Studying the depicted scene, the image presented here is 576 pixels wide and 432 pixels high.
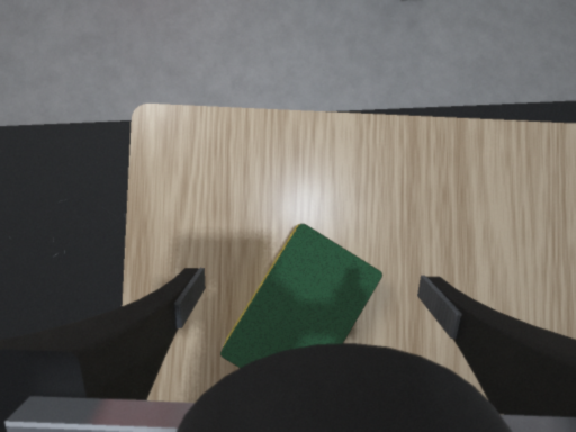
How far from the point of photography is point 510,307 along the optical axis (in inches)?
9.38

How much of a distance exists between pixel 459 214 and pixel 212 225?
0.675 ft

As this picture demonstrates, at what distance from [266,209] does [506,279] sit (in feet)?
0.690

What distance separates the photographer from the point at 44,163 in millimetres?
222

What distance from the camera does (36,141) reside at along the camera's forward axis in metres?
0.222

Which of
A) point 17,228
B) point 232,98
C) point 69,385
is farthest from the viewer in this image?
point 232,98

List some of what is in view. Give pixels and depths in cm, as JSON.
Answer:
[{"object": "sponge", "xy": [303, 299], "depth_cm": 20.2}]

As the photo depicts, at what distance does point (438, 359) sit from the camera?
23.3 centimetres

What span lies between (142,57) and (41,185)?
1.078m

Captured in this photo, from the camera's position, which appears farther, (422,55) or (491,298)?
(422,55)

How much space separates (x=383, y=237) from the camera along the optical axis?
23.5cm

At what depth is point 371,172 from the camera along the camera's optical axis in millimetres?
236

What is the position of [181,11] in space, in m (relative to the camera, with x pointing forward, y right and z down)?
(1.082, -0.405, -0.777)

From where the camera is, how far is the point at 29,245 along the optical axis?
0.219 metres

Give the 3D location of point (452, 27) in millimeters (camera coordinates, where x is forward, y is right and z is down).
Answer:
(1143, 663, -758)

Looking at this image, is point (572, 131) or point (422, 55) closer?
point (572, 131)

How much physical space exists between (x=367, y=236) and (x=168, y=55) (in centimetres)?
116.4

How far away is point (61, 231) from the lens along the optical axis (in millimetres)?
220
